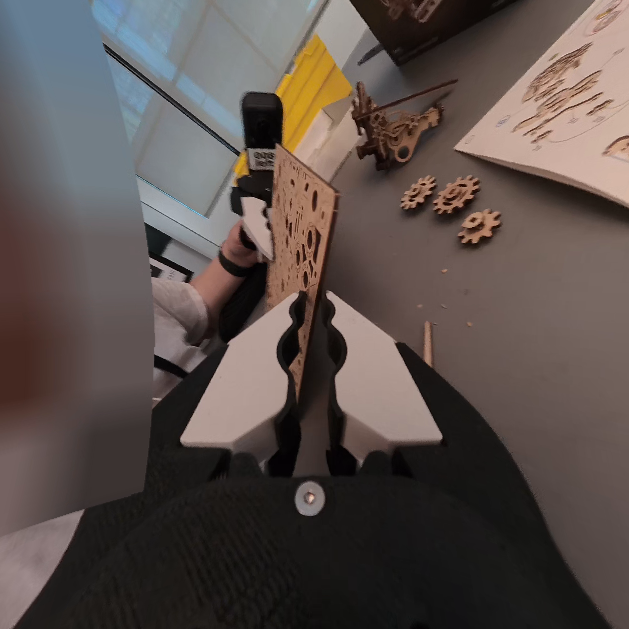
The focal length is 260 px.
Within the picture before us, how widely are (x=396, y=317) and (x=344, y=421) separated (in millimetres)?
125

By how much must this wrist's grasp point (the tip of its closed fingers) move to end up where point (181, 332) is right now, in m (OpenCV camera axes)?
(-0.201, 0.040, 0.248)

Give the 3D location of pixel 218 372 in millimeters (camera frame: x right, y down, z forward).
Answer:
(-30, 18, 83)

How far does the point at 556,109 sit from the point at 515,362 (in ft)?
0.463

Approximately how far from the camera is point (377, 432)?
65mm

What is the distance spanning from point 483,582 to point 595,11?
288 mm

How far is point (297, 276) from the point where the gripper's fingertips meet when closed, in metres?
0.030

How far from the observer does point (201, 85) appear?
228.7 cm

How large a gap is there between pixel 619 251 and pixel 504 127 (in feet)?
0.381

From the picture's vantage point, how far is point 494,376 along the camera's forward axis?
12.0 centimetres

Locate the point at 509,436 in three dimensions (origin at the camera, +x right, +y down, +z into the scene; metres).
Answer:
(0.079, 0.050, 0.107)

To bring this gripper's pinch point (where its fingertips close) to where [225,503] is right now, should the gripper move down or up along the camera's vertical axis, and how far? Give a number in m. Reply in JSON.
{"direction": "down", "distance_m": 0.049}

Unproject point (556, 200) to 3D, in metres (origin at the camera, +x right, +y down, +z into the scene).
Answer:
(0.121, -0.057, 0.132)

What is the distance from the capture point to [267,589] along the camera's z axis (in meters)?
0.040

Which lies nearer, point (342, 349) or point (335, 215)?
point (342, 349)

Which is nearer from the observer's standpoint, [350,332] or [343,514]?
[343,514]

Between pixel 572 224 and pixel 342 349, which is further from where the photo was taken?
pixel 572 224

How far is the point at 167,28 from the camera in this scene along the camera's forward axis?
81.88 inches

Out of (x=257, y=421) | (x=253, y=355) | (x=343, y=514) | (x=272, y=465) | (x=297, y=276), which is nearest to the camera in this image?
(x=343, y=514)

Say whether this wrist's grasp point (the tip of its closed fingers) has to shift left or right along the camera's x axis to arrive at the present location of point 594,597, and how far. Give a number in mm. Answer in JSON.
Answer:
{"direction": "right", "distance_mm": 83}

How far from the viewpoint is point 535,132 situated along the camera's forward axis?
14.6cm

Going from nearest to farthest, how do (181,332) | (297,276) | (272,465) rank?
1. (297,276)
2. (272,465)
3. (181,332)

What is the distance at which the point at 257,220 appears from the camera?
275 millimetres

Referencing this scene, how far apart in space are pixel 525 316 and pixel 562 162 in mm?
76

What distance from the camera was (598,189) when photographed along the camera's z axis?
110 mm

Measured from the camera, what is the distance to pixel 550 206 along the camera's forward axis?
133 millimetres

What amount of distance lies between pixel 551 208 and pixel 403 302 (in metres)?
0.088
